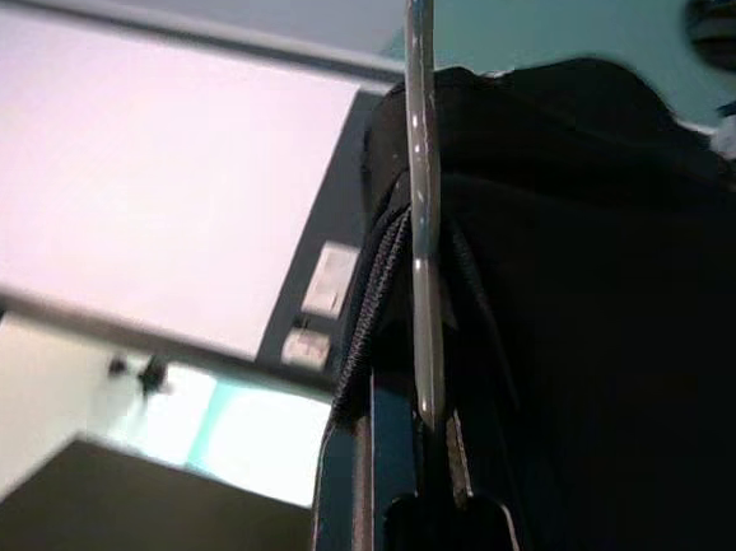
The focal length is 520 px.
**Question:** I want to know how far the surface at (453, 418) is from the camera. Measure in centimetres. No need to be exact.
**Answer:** 7 centimetres.

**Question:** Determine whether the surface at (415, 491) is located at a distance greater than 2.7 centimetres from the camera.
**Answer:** Yep.

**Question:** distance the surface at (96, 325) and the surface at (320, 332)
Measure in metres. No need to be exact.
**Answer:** 0.46 metres.

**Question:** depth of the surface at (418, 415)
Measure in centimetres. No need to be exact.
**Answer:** 7 centimetres.

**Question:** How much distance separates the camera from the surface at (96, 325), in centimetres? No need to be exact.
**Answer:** 105 centimetres.

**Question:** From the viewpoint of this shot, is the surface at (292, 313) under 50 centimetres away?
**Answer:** Nope.

